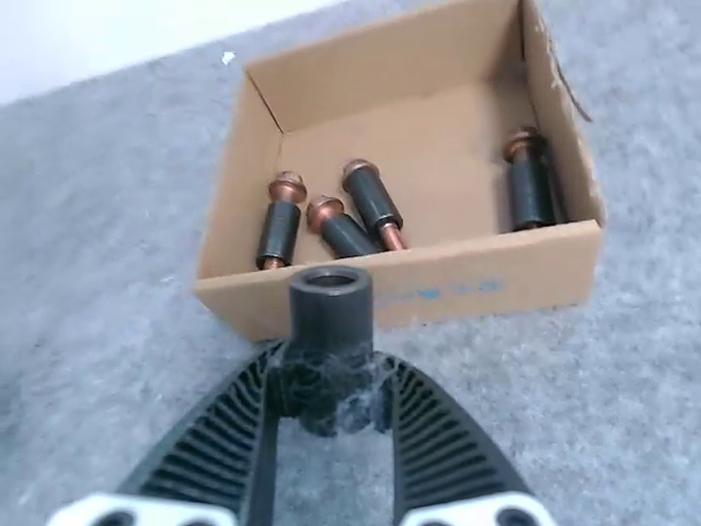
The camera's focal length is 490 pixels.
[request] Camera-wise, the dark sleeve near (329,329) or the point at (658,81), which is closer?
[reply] Closer: the dark sleeve near (329,329)
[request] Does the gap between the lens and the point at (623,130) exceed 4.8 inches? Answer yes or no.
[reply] Yes
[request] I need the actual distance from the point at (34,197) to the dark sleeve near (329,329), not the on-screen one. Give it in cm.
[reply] I'd say 36.5 centimetres.
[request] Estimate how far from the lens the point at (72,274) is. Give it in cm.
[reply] 30.5 centimetres, roughly.
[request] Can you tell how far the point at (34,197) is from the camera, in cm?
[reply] Somewhere near 36.5 centimetres.
